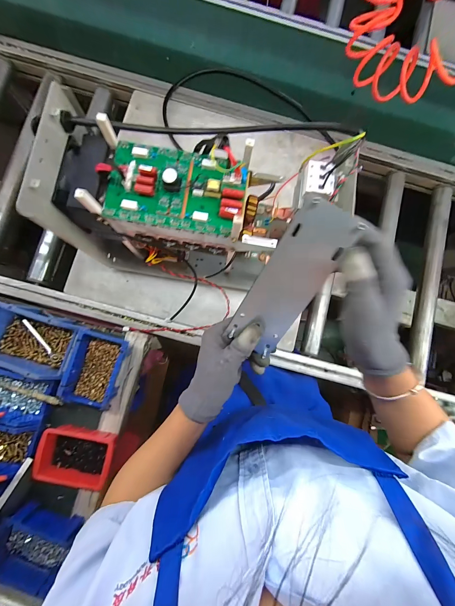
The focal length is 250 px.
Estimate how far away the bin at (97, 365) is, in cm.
54.1
